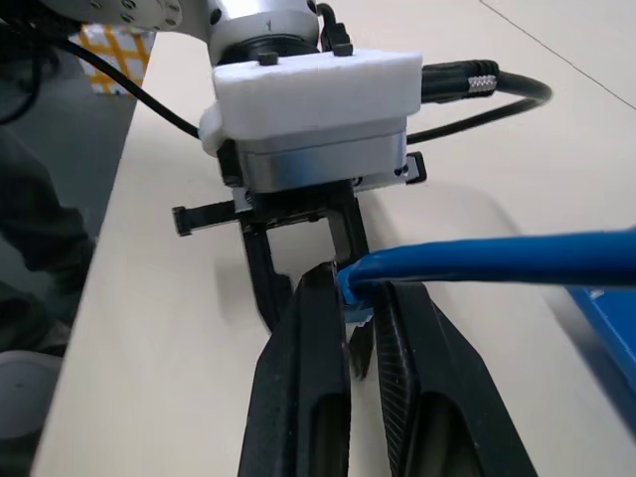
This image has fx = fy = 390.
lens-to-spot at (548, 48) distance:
378 mm
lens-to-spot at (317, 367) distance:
64 mm
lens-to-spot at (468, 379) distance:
63 mm
